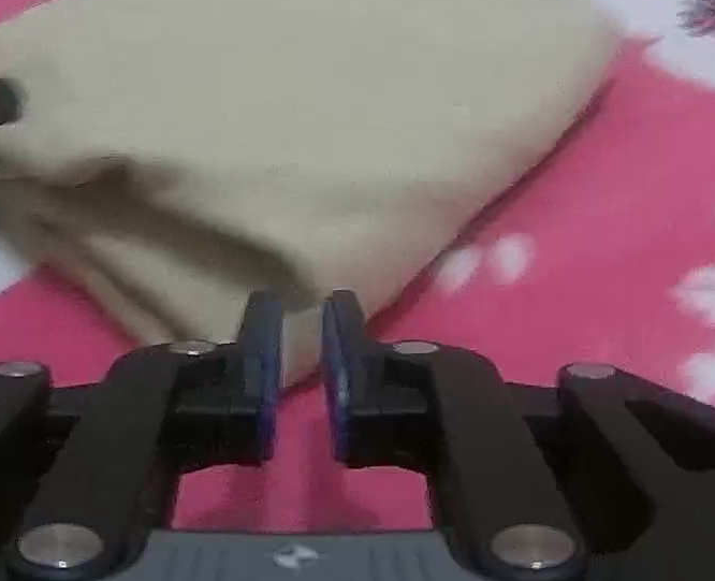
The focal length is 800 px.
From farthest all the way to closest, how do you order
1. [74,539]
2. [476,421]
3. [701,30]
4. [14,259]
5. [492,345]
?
[701,30], [14,259], [492,345], [476,421], [74,539]

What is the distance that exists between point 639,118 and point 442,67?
96mm

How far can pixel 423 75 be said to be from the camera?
0.28 meters

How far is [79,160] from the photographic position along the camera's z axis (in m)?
0.23

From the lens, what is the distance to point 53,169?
0.749 feet

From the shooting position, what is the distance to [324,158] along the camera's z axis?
23.1 cm

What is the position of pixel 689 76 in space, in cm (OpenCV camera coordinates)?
(16.4, -9.7, 35.8)

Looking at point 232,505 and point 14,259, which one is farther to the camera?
point 14,259

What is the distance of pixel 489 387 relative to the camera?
0.307 feet

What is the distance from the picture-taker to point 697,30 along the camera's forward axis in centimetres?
41.0

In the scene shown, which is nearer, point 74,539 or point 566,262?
point 74,539

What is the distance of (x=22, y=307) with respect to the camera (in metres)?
0.23

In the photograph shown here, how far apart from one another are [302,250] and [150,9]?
201 mm

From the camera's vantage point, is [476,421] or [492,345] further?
[492,345]

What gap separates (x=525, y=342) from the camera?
21.3 centimetres

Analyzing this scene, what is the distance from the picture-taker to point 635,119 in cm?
32.2

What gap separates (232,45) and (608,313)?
172 mm

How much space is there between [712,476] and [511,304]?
0.15 m

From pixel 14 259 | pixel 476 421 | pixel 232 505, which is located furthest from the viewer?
pixel 14 259

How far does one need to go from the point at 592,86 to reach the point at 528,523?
27.7 cm

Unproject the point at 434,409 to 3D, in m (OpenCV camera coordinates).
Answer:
(0.009, 0.014, 0.093)

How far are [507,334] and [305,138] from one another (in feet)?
0.28

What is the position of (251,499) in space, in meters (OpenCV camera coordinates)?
(-0.023, 0.047, 0.174)
